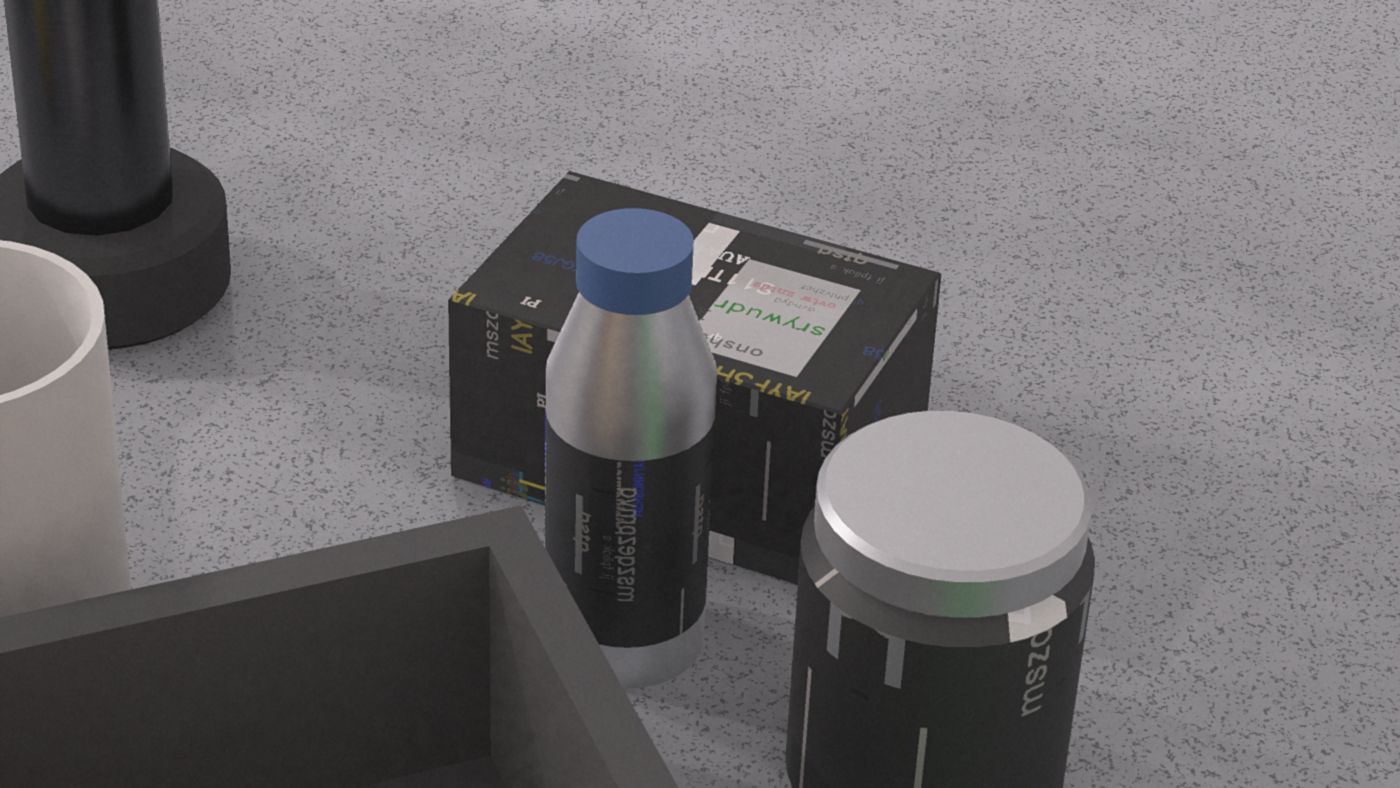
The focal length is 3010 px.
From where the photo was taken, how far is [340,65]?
1098mm

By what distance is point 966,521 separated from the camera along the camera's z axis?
0.735 meters

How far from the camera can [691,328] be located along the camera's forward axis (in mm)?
779

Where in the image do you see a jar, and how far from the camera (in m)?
(940, 609), 0.725 m

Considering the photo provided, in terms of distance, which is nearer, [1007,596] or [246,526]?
[1007,596]

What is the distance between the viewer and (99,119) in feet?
3.004

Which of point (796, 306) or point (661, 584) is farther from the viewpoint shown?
point (796, 306)

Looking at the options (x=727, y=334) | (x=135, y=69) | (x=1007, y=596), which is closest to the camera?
(x=1007, y=596)

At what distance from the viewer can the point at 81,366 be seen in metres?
0.753

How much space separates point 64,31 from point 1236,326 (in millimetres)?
385

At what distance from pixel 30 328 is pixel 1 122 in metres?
0.273

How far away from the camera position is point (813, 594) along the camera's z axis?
29.44 inches

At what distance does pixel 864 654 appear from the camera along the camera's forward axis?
0.739m

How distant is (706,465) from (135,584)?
17.6 centimetres

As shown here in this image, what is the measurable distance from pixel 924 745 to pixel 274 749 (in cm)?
16.7

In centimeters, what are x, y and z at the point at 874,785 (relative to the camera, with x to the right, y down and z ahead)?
(4.4, 9.9, 76.0)

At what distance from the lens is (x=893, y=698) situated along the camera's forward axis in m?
0.741

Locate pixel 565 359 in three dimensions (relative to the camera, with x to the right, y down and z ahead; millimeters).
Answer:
(-35, -9, 781)
